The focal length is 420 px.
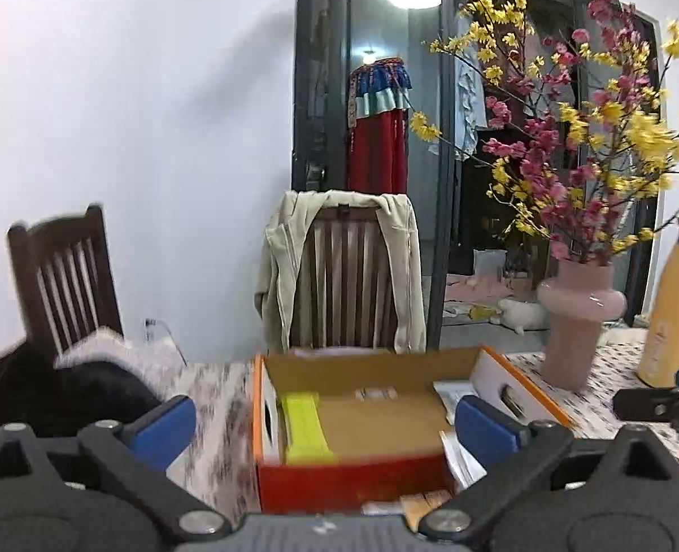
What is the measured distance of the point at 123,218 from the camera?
4.176ft

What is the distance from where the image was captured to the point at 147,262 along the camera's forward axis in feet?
4.925

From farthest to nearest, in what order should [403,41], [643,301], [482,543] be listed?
[643,301]
[403,41]
[482,543]

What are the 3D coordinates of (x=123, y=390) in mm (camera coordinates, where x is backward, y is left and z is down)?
(-451, 261, 137)

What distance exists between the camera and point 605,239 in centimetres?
53.5

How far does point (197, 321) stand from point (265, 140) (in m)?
0.861

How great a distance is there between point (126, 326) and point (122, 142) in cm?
61.9

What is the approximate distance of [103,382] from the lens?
0.450 meters

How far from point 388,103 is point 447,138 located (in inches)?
27.22

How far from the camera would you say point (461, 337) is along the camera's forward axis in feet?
8.667

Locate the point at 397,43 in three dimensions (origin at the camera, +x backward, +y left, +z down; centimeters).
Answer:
(-190.2, -29.9, -118.1)

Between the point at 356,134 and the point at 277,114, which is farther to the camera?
the point at 277,114

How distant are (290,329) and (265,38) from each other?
1.291 m

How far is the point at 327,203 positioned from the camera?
1.338 m

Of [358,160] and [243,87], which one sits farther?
[243,87]

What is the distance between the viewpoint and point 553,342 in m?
0.596

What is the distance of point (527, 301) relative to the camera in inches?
116.60

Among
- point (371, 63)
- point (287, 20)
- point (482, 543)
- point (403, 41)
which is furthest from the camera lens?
point (403, 41)

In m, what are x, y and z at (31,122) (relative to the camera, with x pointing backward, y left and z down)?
(-0.694, 0.661, -0.343)

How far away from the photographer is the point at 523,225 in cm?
71.9

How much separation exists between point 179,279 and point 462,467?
1652 millimetres

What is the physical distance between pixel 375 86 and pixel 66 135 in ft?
3.195

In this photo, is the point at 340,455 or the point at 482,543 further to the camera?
the point at 340,455
